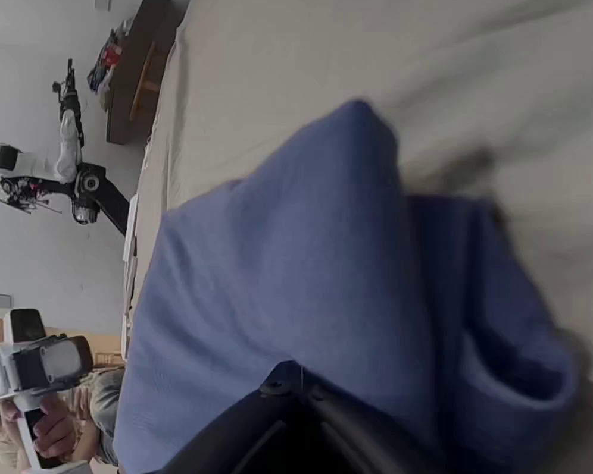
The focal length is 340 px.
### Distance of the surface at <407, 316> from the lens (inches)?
3 inches

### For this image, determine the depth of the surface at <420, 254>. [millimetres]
87 millimetres

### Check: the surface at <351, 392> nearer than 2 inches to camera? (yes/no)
no

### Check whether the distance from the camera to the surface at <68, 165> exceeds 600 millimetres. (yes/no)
yes

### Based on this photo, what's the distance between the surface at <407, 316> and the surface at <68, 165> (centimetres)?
167 centimetres

